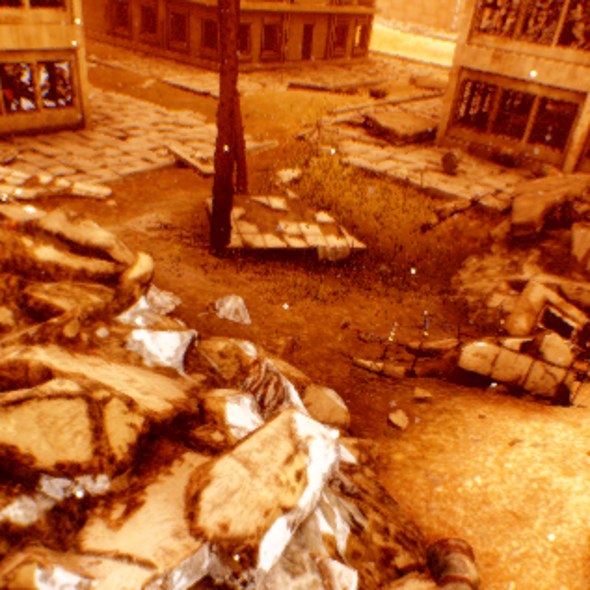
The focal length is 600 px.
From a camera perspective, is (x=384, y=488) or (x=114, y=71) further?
(x=114, y=71)

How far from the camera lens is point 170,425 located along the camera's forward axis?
7037 millimetres

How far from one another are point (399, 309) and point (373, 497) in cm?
649

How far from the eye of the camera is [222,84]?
13628mm

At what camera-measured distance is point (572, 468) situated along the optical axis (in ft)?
26.4

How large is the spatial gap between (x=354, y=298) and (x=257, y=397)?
5.85 metres

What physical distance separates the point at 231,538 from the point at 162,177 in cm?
1665

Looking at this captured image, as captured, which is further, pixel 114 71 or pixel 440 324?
pixel 114 71

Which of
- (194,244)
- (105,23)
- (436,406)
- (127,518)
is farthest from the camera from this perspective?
(105,23)

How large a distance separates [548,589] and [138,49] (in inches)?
1582

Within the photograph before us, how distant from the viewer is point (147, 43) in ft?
131

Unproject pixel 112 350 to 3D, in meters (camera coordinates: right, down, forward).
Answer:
(-2.53, 0.82, 8.30)

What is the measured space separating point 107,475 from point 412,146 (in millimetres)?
20469

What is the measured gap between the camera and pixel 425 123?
25.5m

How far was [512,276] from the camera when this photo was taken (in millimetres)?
14570

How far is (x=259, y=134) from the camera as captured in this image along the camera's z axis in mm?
25977

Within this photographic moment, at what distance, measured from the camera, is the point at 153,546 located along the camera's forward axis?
5066 millimetres

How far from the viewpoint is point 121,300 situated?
9.20 m

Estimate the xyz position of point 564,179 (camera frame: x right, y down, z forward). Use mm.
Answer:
(7781, -3174, 17832)

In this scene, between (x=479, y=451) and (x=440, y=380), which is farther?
(x=440, y=380)

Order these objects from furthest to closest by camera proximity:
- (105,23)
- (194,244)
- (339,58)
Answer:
(339,58), (105,23), (194,244)

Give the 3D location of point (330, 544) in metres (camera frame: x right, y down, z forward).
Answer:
(0.35, 2.46, 5.53)

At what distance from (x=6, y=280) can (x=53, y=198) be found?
8.96 m
